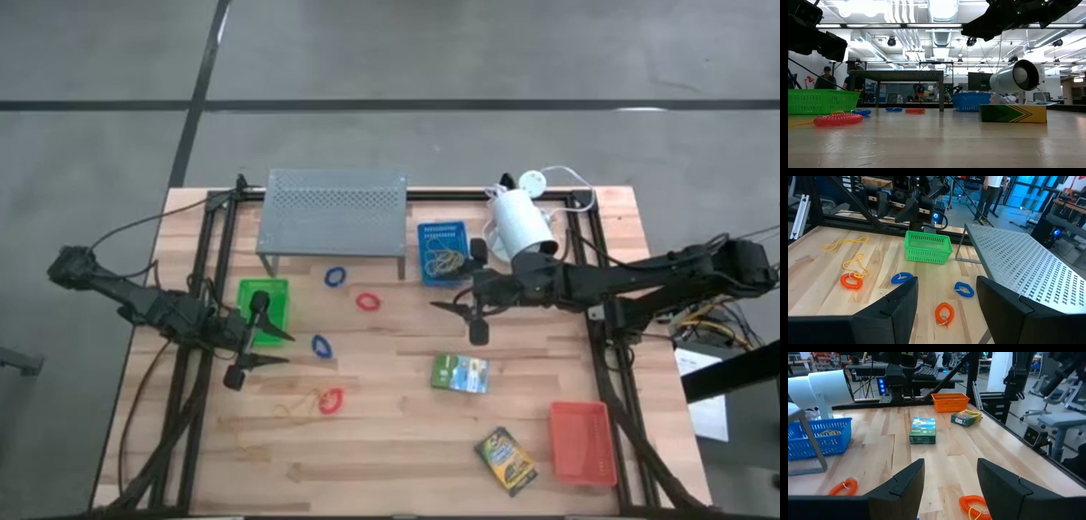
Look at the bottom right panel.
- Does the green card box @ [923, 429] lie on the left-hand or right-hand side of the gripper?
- Looks like left.
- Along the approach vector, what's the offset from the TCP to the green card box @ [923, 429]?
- Roughly 327 millimeters ahead of the tips.
